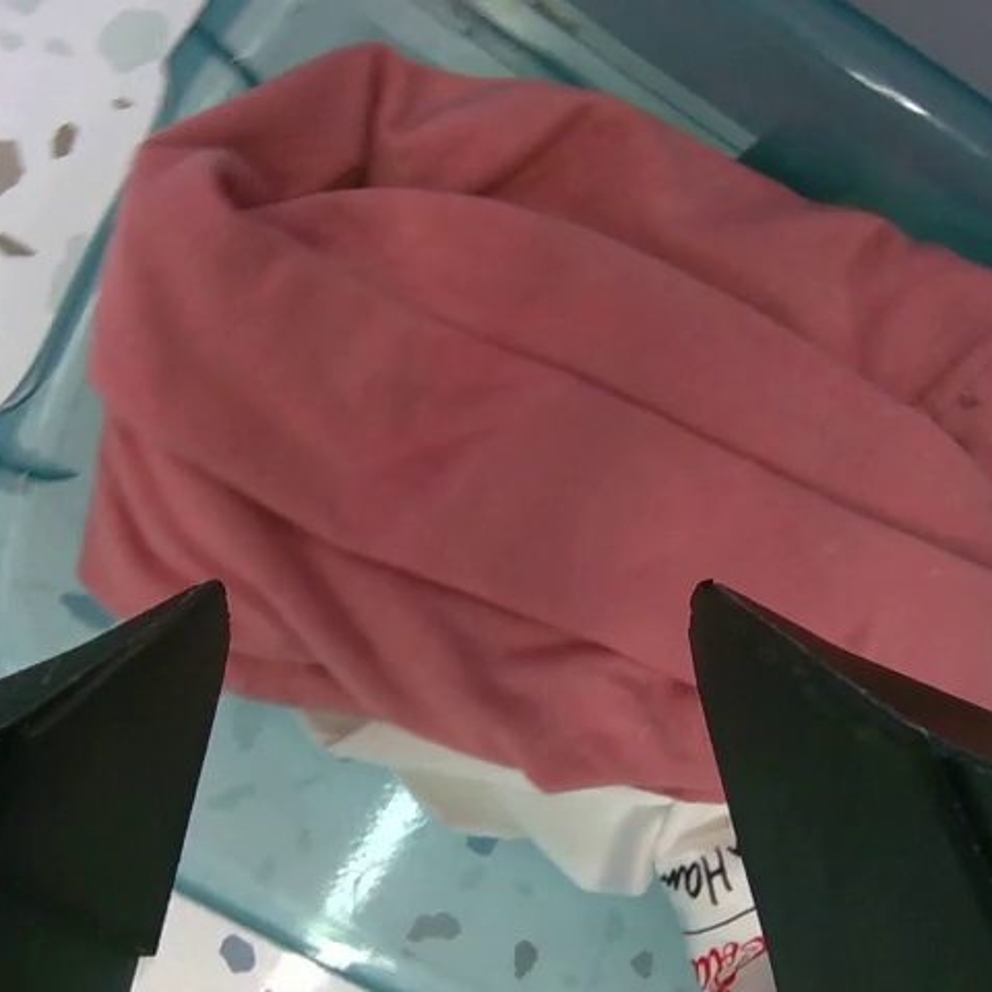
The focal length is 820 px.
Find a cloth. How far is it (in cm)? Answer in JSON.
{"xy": [474, 366], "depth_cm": 18.8}
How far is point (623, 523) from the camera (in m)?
0.20
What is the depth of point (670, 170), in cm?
19.8
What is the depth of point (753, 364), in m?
0.19
